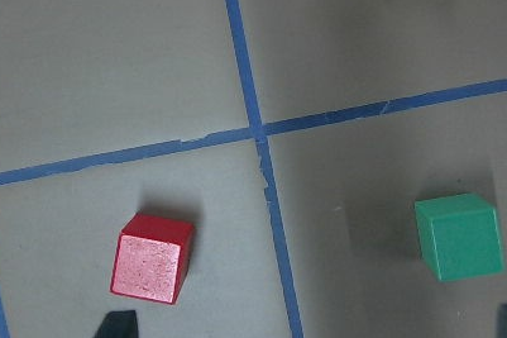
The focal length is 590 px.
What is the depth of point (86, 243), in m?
0.478
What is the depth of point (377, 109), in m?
0.467
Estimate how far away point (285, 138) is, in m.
0.469
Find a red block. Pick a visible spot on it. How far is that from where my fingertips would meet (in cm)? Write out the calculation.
Where the fingertips would meet: at (313, 320), depth ≈ 16.0 cm
Red block: at (153, 252), depth ≈ 42.4 cm
Ahead = object depth - fingertip depth = 42.4 - 16.0 = 26.4 cm
Right of the fingertips ≈ -9.5 cm
Down from the fingertips ≈ 4.6 cm
Total distance = √(ahead² + right² + down²) = √(26.4² + (-9.5)² + 4.6²) = 28.4 cm
